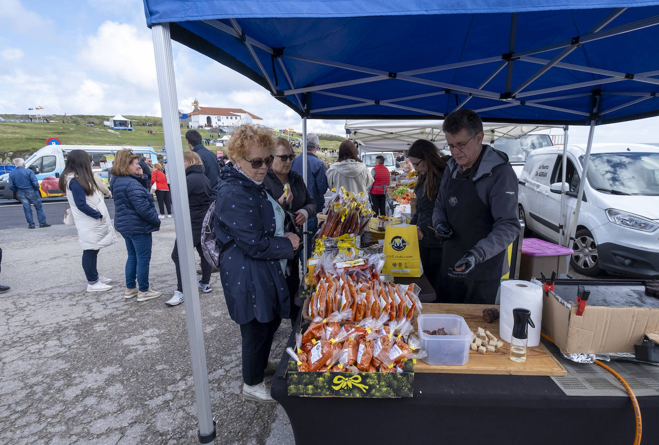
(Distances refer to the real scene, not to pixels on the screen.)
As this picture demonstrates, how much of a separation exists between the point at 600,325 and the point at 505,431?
1.89 feet

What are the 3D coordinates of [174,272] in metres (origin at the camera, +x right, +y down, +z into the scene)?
(-2.53, 0.82, 5.42)

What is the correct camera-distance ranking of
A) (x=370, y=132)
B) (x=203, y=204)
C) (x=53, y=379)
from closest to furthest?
(x=53, y=379)
(x=203, y=204)
(x=370, y=132)

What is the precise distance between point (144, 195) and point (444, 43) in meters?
3.45

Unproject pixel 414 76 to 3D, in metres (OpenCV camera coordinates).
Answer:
(0.79, -1.34, 3.06)

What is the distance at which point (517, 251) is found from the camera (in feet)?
12.0

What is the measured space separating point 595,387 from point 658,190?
508 centimetres

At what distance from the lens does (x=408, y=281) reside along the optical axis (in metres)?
2.37

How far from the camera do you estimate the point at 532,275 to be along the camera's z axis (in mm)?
3699

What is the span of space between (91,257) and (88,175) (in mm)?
1103

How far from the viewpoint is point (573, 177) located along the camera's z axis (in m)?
5.61

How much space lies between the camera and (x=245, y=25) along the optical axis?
198cm

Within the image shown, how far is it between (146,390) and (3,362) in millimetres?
1586

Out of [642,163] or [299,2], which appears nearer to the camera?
[299,2]

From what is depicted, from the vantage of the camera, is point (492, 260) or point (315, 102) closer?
point (492, 260)

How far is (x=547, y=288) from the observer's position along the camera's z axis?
1.54 m

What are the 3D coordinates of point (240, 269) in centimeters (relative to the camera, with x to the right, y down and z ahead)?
(-53, 28, 196)

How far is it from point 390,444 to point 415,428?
0.43 ft

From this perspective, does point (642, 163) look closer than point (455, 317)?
No

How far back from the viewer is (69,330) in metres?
3.57

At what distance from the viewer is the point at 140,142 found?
192 feet

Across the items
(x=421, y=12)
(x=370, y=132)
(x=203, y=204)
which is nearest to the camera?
(x=421, y=12)

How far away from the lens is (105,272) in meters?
5.39
